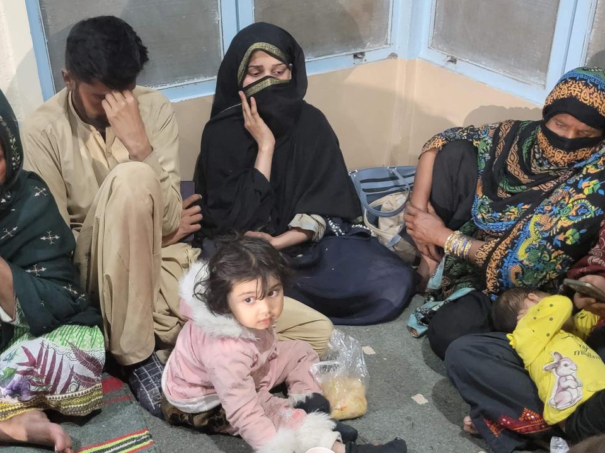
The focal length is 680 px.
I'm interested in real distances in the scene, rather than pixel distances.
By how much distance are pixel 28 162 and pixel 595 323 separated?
75.6 inches

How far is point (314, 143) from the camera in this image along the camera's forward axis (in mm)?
2753

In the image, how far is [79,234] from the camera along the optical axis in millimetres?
2283

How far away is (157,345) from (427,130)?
5.86 ft

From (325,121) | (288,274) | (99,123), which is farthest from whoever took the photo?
(325,121)

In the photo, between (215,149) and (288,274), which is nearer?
(288,274)

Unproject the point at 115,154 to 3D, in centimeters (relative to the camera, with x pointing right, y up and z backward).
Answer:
(-67, 26, -239)

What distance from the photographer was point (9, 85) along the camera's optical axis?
248 centimetres

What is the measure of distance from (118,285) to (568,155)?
4.96 feet

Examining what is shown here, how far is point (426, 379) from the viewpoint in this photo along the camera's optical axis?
2413 mm

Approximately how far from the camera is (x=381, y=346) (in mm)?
2586

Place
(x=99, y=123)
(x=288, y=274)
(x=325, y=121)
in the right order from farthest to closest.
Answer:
(x=325, y=121) → (x=99, y=123) → (x=288, y=274)

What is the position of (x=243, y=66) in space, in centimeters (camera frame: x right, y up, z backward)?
(-22, 60, -255)

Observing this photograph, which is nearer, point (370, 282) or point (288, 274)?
point (288, 274)

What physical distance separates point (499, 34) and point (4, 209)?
84.8 inches

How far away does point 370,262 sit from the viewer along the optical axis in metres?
2.69

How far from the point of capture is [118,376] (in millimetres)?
2355

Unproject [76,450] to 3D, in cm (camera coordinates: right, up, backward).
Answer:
(-68, -68, -203)

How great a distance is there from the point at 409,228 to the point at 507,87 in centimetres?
79

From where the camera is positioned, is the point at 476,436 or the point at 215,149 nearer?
the point at 476,436

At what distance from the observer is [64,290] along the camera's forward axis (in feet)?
6.79

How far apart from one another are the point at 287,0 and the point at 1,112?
1.54 m

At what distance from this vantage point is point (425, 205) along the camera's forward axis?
8.99 ft
